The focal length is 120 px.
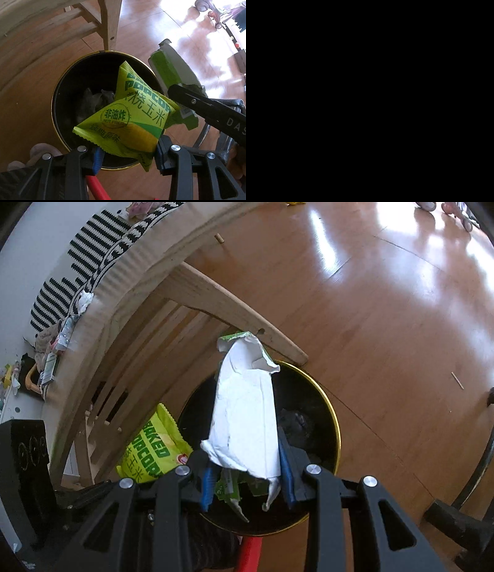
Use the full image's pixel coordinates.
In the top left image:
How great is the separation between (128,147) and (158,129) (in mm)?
26

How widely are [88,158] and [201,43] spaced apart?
1.385 meters

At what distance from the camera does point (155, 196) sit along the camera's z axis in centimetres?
48.3

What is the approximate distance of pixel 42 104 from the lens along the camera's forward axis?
0.409m

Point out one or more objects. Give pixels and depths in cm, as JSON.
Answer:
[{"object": "popcorn bag", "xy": [127, 117], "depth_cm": 8.3}]

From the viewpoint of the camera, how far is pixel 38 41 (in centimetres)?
42.5

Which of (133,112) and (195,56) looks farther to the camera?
(195,56)

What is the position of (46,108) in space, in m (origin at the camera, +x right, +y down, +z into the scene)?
(-0.305, 0.036, 0.413)

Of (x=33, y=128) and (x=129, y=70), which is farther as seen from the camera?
(x=33, y=128)

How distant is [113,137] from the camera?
3.42 inches

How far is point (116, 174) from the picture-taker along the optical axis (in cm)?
46.0

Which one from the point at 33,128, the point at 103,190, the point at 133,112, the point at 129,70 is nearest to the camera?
the point at 133,112

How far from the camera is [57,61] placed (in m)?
0.461

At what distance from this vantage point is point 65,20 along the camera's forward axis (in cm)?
29.3

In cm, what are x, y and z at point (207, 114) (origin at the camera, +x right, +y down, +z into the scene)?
(8.4, 1.5, 9.9)

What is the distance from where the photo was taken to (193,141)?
62.0cm

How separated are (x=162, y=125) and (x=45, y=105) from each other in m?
0.470

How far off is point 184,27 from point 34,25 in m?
1.222
